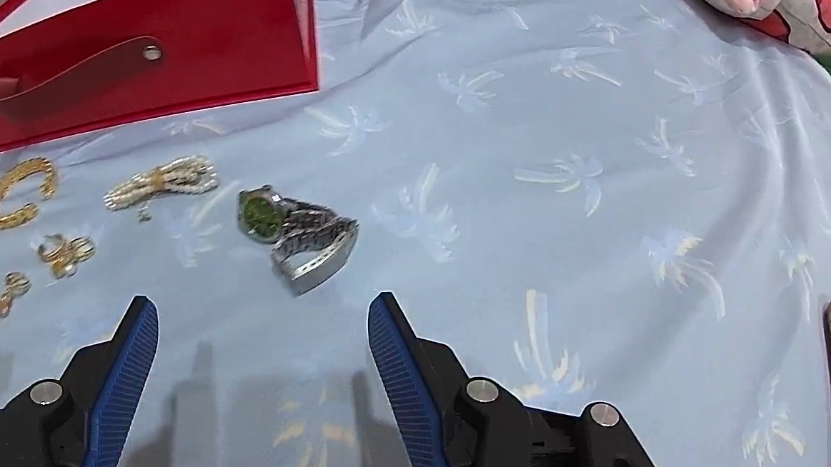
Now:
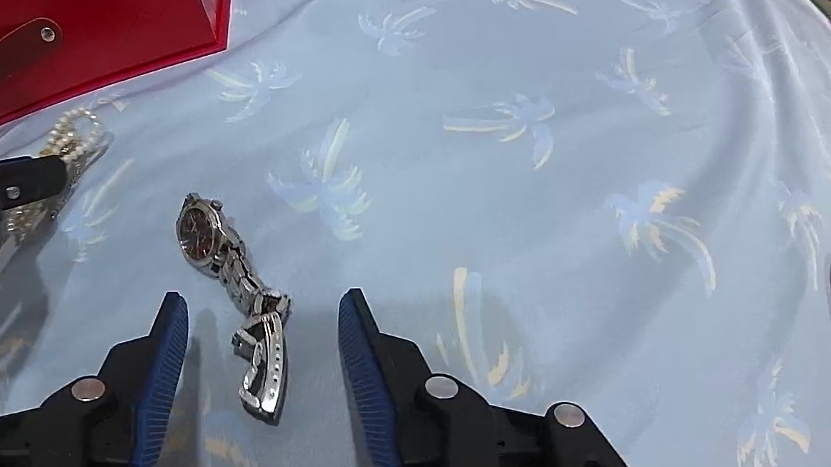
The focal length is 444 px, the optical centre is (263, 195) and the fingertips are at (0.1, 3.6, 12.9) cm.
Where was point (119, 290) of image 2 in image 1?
[231, 295]
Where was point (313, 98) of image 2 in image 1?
[403, 142]
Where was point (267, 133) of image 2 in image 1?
[365, 169]
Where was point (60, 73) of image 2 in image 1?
[152, 90]
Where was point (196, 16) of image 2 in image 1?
[295, 56]
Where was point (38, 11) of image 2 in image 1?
[143, 29]
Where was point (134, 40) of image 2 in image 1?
[232, 70]
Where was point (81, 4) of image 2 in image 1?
[186, 29]
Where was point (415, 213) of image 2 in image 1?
[495, 245]
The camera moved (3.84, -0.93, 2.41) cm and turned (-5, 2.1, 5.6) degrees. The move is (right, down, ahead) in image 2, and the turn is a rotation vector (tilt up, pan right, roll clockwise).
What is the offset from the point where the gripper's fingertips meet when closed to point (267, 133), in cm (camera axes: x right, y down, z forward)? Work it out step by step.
Match in image 1: (365, 169)
Lens distortion: small
Corrected for the turn = (365, 169) rotated by (5, -2.1, -5.6) degrees = (344, 121)
Disparity in x = 344 - 267 = 77 px
Pixels from centre = 344 - 263 = 81 px
Depth = (focal length · move right - pixels from centre · move ahead) / disparity = (444 · 3.84 - 81 · 2.41) / 77 = (1704.96 - 195.21) / 77 = 1509.75 / 77 = 19.6 cm
Right of the camera = (x - centre x) · depth / focal length = (267 - 263) · 19.6 / 444 = 0.2 cm
Down from the camera = (y - centre y) · depth / focal length = (133 - 195) · 19.6 / 444 = -2.7 cm
From the fingertips = (right, down, depth) - fingertips = (0.2, -2.7, 19.6) - (0.1, 3.6, 12.9) = (0.1, -6.3, 6.7) cm
Between the fingers? no
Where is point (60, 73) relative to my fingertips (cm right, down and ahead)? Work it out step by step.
Match in image 1: (152, 90)
Lens distortion: too large to triangulate
Depth by eye ≈ 25.6 cm
Right of the camera ≈ -13.0 cm
Down from the camera ≈ -7.9 cm
From the fingertips = (right, down, depth) - fingertips = (-13.0, -7.9, 25.6) - (0.1, 3.6, 12.9) = (-13.1, -11.5, 12.7) cm
Between the fingers? no
